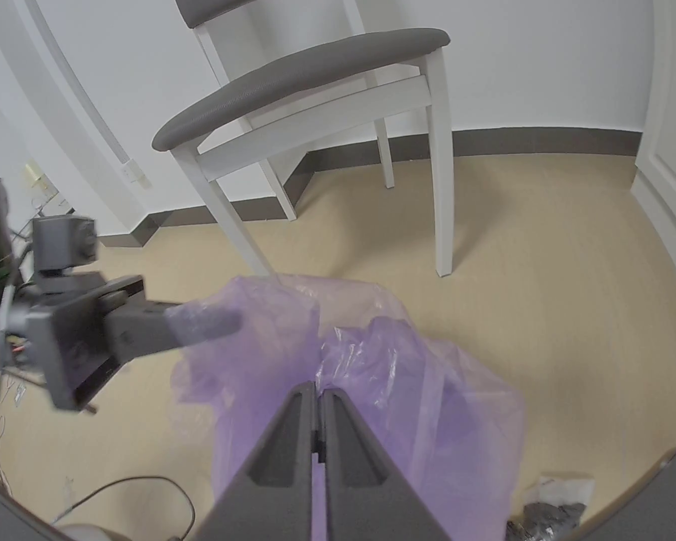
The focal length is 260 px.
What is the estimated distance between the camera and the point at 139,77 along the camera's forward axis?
1.660ft

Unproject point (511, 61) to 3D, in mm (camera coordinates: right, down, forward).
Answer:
(502, -569, 517)

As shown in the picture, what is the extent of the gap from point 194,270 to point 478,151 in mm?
1033

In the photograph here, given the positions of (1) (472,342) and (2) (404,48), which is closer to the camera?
(2) (404,48)

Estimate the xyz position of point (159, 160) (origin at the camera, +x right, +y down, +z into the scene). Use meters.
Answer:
(-0.642, -0.393, 0.758)

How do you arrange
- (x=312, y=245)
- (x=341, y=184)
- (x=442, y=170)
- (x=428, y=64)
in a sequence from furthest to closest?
(x=341, y=184)
(x=312, y=245)
(x=442, y=170)
(x=428, y=64)

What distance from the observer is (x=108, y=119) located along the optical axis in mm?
645

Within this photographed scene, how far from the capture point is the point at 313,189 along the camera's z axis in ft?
2.959

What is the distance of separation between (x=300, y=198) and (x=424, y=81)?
672mm

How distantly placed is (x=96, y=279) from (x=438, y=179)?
16.48 inches

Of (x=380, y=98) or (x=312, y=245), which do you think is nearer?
(x=380, y=98)

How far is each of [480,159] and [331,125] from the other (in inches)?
27.19

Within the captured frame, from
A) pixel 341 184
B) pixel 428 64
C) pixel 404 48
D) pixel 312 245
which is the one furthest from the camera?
pixel 341 184

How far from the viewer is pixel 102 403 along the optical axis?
529mm

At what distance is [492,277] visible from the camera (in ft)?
1.627

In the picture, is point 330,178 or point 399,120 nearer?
point 399,120

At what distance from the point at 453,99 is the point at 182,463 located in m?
1.151

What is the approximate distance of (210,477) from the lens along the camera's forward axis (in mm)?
374

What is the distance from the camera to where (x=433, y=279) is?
537mm

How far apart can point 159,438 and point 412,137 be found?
1092 millimetres

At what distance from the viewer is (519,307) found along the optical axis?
1.441ft

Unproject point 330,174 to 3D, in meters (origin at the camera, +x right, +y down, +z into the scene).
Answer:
(-0.024, -0.360, 0.940)

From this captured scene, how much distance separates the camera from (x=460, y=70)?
1.925 ft
